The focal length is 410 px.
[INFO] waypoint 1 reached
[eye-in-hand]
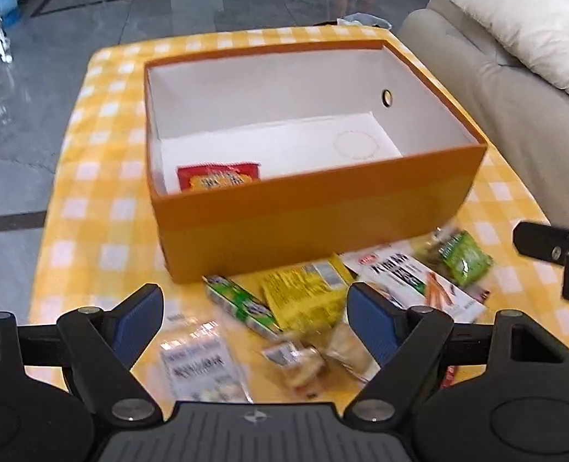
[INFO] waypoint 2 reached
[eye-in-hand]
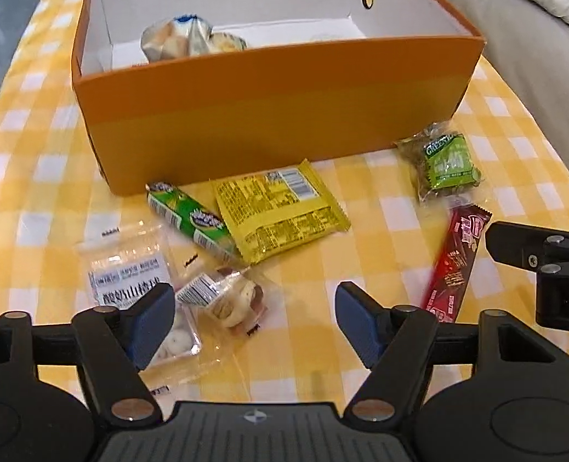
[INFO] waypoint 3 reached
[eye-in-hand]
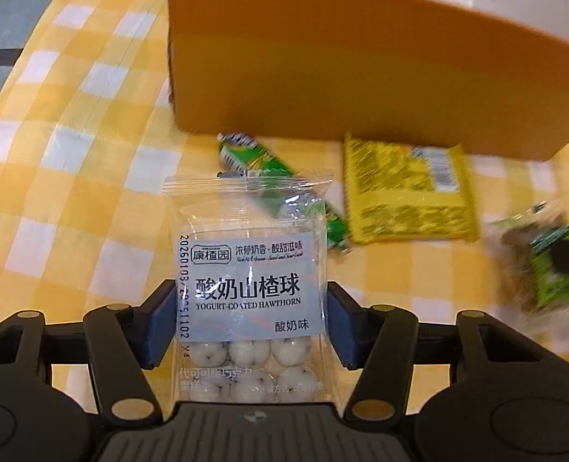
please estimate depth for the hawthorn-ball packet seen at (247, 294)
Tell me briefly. 140 mm or so.
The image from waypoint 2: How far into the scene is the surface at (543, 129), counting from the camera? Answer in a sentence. It's about 509 mm away.
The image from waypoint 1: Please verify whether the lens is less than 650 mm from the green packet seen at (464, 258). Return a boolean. True
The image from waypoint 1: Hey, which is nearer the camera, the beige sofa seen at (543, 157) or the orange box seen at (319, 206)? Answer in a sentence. The orange box is the nearer one.
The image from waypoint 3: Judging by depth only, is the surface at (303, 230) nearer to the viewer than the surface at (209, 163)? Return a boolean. True
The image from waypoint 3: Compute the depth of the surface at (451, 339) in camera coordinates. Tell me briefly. About 96 mm from the camera.
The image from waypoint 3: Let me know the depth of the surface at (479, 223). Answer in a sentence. The surface at (479, 223) sits about 237 mm away.
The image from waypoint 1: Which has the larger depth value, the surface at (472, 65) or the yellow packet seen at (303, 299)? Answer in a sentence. The surface at (472, 65) is more distant.
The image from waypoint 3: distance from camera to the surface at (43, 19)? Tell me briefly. Looks like 259 mm.
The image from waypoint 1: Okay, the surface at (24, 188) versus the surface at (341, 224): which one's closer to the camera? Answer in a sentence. The nearer one is the surface at (341, 224).
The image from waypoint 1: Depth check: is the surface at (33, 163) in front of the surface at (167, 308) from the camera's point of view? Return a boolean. False
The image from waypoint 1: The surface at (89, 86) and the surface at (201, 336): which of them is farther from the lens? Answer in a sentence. The more distant is the surface at (89, 86).
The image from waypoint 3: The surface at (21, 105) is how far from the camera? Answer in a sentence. It's roughly 223 mm from the lens.
